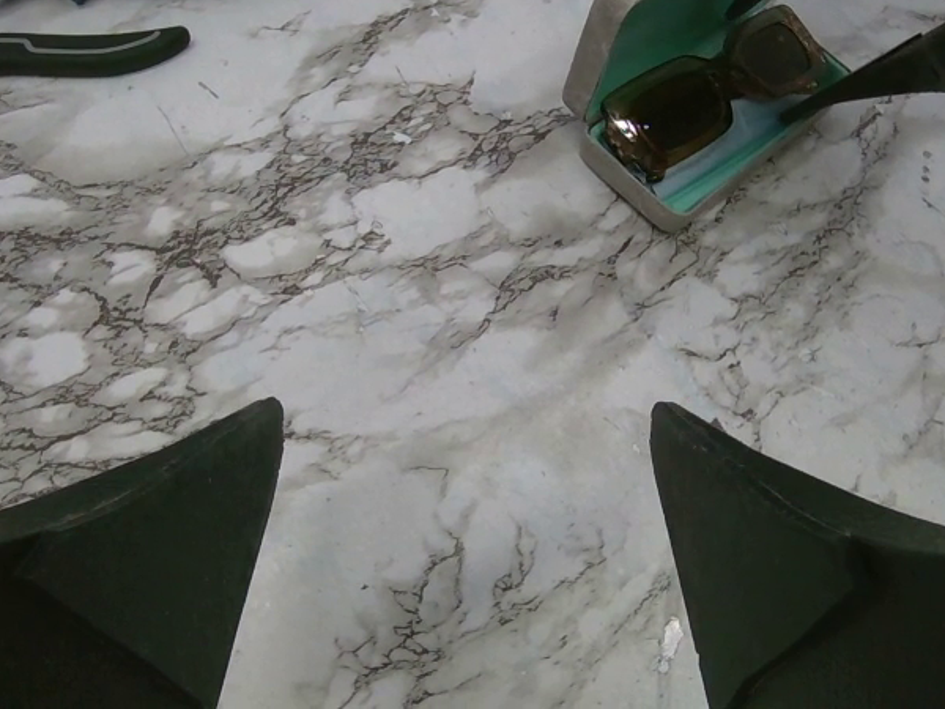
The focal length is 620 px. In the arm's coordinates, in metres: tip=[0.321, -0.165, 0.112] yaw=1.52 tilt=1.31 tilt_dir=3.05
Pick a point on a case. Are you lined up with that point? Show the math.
Case: at (662, 11)
Spot straight below the gripper: (437, 493)
Error right in the picture ~ 0.086 m
Error up in the picture ~ 0.197 m
Picture right, in the arm's axes = (cos(yaw), sin(yaw)) = (cos(1.52), sin(1.52)) = (0.051, 0.999)
Picture up, in the arm's axes = (-sin(yaw), cos(yaw)) = (-0.999, 0.051)
Move = error right * picture right + error up * picture up = 0.086 * (0.051, 0.999) + 0.197 * (-0.999, 0.051) = (-0.192, 0.096) m
Target = tip + move = (0.321, -0.165) + (-0.192, 0.096) = (0.129, -0.069) m
Length of the move = sqrt((-0.192)**2 + 0.096**2) = 0.215 m
Lined up (within 0.02 m)? 0.215 >= 0.02, so no
